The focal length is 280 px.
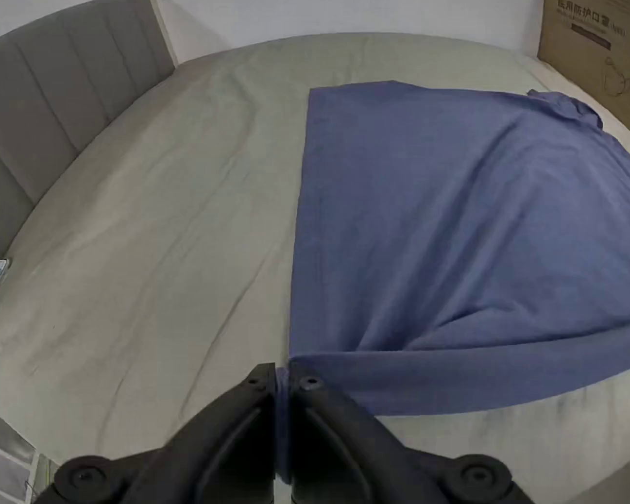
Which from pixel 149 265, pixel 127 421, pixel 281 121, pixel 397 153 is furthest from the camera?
pixel 281 121

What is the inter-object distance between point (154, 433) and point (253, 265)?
14.0 centimetres

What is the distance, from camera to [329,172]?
0.858 feet

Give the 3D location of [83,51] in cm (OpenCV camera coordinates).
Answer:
(-53.2, -49.0, 37.8)

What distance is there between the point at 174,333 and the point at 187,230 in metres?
0.102

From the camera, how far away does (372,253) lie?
0.197 meters

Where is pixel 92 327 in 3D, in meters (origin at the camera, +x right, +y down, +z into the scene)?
(-0.185, 0.065, 0.174)

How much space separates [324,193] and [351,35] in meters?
0.830

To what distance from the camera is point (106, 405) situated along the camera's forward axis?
13.6 cm

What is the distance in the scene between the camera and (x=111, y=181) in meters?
0.317

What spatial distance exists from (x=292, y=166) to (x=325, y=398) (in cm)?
24.3

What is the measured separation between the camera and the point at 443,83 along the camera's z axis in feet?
1.348

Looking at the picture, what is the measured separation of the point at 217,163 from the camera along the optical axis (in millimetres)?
300

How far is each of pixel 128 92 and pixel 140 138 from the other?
14.77 inches

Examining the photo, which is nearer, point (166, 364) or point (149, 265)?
point (166, 364)

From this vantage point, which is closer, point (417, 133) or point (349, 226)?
point (349, 226)

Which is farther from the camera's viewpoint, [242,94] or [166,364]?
[242,94]

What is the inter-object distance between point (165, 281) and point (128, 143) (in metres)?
0.353

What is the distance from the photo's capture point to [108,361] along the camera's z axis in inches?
6.17

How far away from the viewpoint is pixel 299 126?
0.332m

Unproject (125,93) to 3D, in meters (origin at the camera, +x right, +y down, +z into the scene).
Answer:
(-0.510, -0.445, 0.556)

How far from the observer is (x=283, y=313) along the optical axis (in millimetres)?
179

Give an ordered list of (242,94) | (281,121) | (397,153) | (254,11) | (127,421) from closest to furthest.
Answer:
1. (127,421)
2. (397,153)
3. (281,121)
4. (242,94)
5. (254,11)
